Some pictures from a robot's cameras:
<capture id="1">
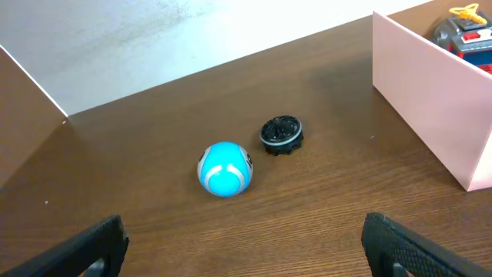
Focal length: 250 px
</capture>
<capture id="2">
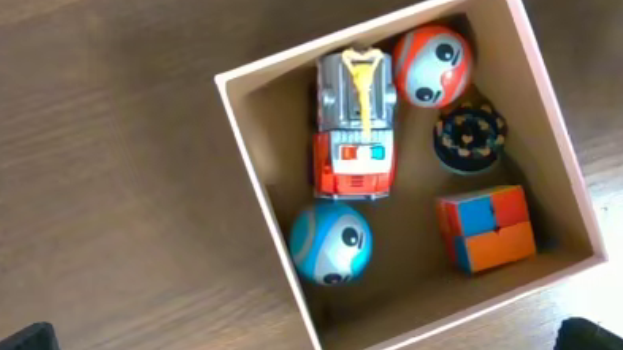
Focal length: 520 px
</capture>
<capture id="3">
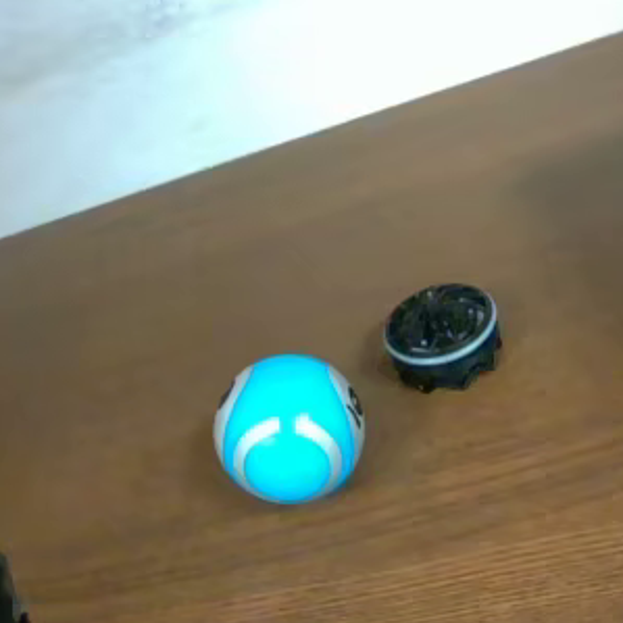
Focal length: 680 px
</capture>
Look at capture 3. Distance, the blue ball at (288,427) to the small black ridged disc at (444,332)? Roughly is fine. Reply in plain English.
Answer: Roughly 9 cm in a straight line.
